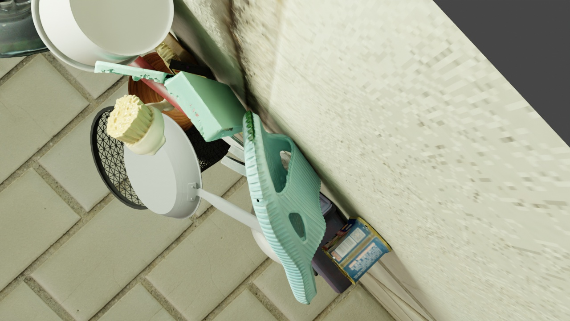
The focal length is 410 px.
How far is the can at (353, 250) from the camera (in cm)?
49.8
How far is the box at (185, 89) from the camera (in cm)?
45.0
